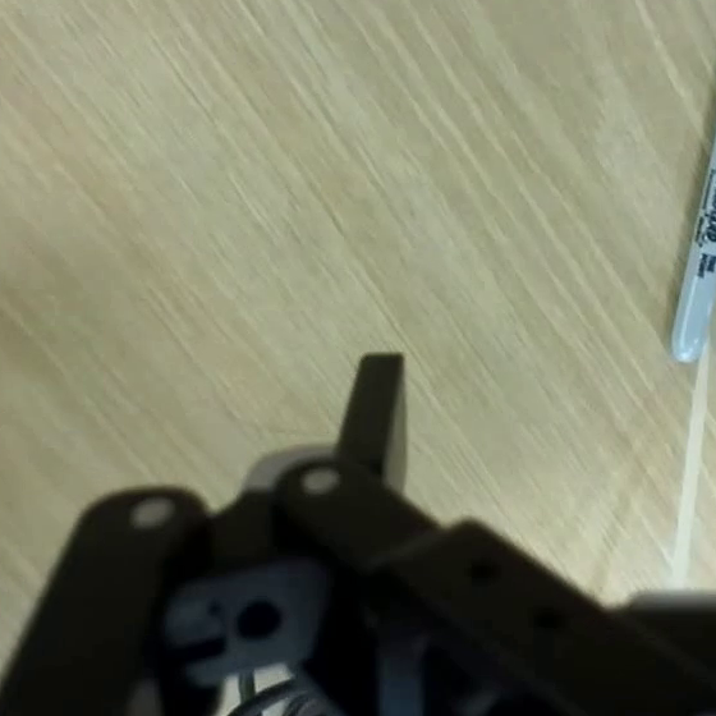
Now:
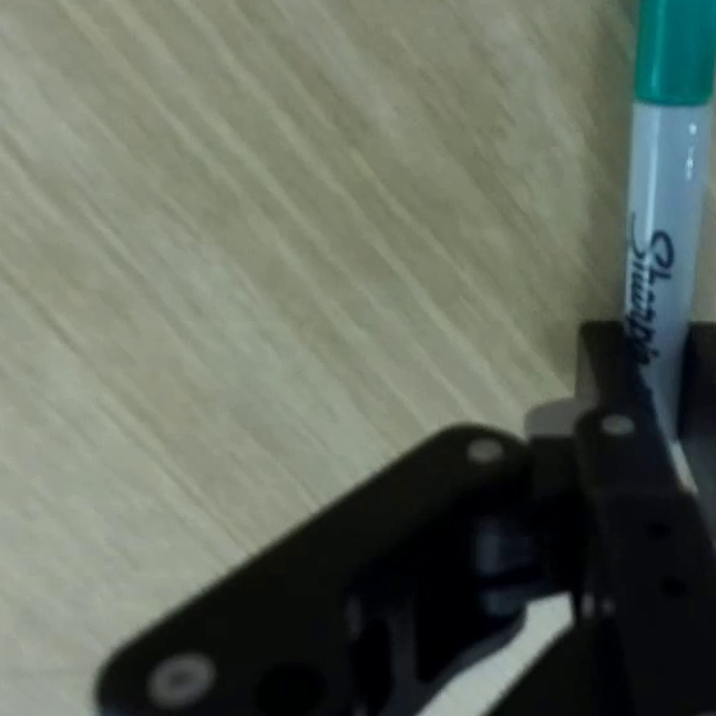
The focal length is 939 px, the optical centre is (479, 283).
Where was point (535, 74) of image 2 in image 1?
[619, 93]
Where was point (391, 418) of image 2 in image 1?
[515, 291]
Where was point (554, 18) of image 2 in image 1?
[632, 63]
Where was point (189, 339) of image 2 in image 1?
[406, 231]
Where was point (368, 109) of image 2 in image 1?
[523, 106]
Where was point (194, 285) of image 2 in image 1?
[413, 200]
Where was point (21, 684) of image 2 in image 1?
[277, 437]
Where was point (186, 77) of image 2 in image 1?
[425, 82]
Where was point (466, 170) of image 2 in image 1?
[574, 145]
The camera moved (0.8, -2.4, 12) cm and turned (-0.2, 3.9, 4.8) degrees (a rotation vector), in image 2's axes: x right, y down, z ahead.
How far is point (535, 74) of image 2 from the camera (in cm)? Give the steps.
In image 1: (619, 93)
Lens distortion: small
With the camera's turn undone = (619, 93) rotated by (0.2, -3.9, -4.8) degrees = (538, 83)
Shift in y = 83 - 74 = 9 px, too small to triangulate
Depth by eye ≈ 15.6 cm
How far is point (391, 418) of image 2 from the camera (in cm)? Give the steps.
In image 1: (515, 291)
Lens distortion: small
With the camera's turn undone = (515, 291) rotated by (0.2, -3.9, -4.8) degrees = (452, 287)
Shift in y = 287 - 418 = -131 px
Pixels from centre = 287 - 283 = 4 px
Depth = (focal length * move down - pixels from centre * move ahead) / shift = (939 * (-2.4) - 4 * 12) / (-131) = (-2253.6 - 48) / (-131) = -2301.6 / (-131) = 17.6 cm
